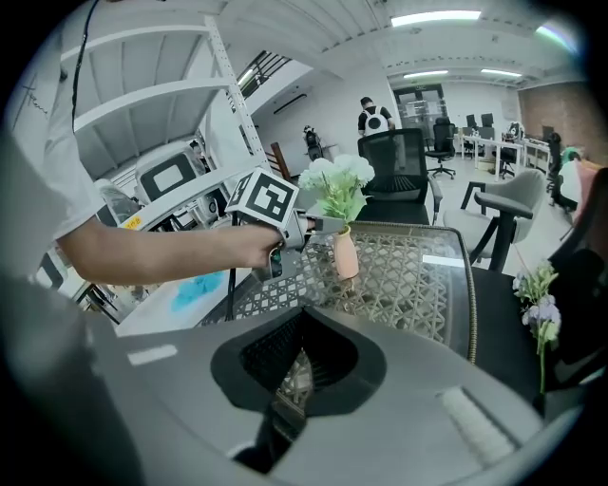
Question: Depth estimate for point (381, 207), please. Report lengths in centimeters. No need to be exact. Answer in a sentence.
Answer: Seen from the camera, point (381, 207) lies at a depth of 100 centimeters.

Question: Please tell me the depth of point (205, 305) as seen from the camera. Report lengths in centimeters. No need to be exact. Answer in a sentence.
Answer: Point (205, 305) has a depth from the camera of 45 centimeters.

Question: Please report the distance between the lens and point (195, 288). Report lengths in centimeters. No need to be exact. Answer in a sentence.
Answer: The camera is separated from point (195, 288) by 49 centimeters.

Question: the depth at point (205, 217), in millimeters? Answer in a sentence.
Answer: Point (205, 217) sits 3739 millimeters from the camera.

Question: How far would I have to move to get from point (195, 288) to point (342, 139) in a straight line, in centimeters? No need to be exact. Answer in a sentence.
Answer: The 3D distance between point (195, 288) and point (342, 139) comes to 428 centimeters.

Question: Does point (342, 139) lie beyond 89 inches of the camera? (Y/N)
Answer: Y

